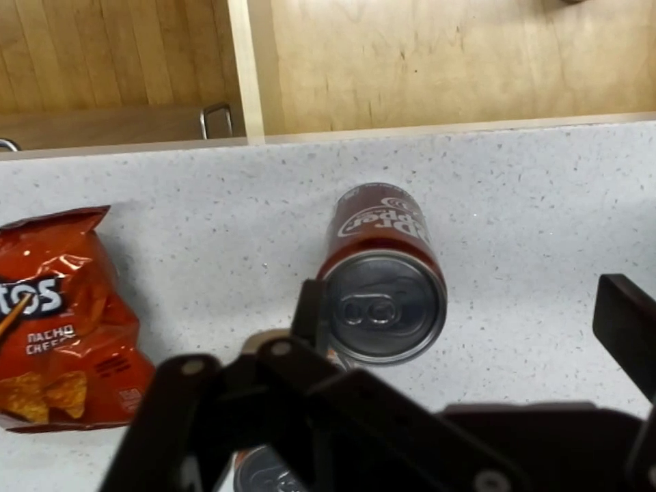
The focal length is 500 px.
The vector from pixel (409, 273) to the dark red Dr Pepper can at (384, 307) has a length of 1.7 centimetres.
Weighing pixel (231, 91) against the dark red Dr Pepper can at (384, 307) for camera distance, the nearer is the dark red Dr Pepper can at (384, 307).
Looking at pixel (23, 53) and pixel (409, 273), what sits nearer the lens is pixel (409, 273).
In the comparison between pixel (534, 26) and pixel (80, 363), the closer to the camera is pixel (80, 363).
Pixel (24, 175) lies at roughly 29.8 centimetres from the camera.
As the crow flies, pixel (23, 53) to pixel (24, 175) is 103.0 centimetres.
